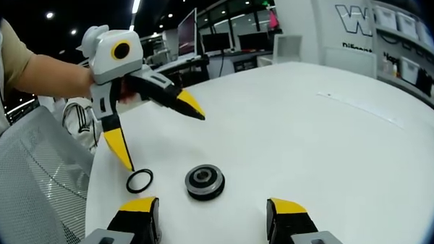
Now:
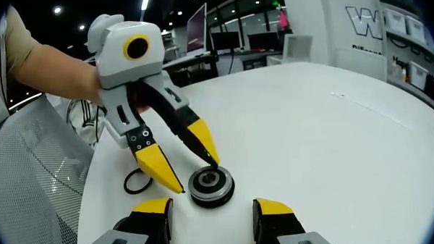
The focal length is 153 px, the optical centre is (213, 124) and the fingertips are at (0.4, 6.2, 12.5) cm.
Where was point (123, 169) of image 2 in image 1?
[124, 171]
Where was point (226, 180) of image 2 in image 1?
[217, 176]
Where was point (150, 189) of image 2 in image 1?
[151, 187]
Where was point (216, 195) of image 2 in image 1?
[208, 189]
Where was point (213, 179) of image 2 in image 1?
[206, 176]
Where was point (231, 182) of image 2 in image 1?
[222, 177]
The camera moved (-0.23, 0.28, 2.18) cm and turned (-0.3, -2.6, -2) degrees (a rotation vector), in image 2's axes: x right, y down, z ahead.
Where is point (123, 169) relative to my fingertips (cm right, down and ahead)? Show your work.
Match in image 1: (124, 171)
Lens distortion: too large to triangulate
Depth by eye ≈ 19.5 cm
Right of the camera ≈ -13.5 cm
Down from the camera ≈ 6.9 cm
From the fingertips = (right, down, depth) − fingertips = (-13.5, 6.9, 19.5) − (0.4, 6.2, 12.5) = (-13.9, 0.7, 7.0) cm
Between the fingers? no
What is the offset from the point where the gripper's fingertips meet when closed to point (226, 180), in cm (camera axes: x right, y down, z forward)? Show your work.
Match in image 1: (217, 176)
Lens distortion: small
With the camera's turn undone = (217, 176) rotated by (0.3, 2.6, 2) degrees = (222, 175)
Disparity in y = 175 − 180 = -5 px, too small to triangulate
Depth by eye ≈ 13.3 cm
Right of the camera ≈ 1.2 cm
Down from the camera ≈ 5.2 cm
From the fingertips = (right, down, depth) − fingertips = (1.2, 5.2, 13.3) − (0.4, 6.2, 12.5) = (0.8, -1.0, 0.8) cm
Between the fingers? maybe
